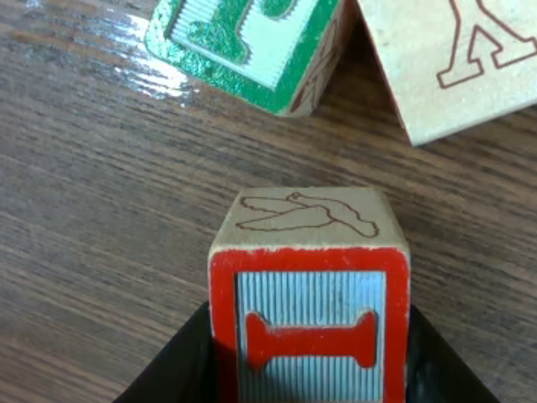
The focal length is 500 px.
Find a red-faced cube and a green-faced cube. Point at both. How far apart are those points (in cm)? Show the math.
Red-faced cube: at (310, 258), depth ≈ 7.2 cm
Green-faced cube: at (252, 16), depth ≈ 8.6 cm
Difference across the image ≈ 4.0 cm
Depth difference = 8.6 - 7.2 = 1.4 cm
Total distance = sqrt(difference across the image^2 + depth difference^2) = sqrt(4.0^2 + 1.4^2) = 4.2 cm
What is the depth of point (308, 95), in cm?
9.8
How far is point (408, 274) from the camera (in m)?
0.071
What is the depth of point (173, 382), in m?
0.063
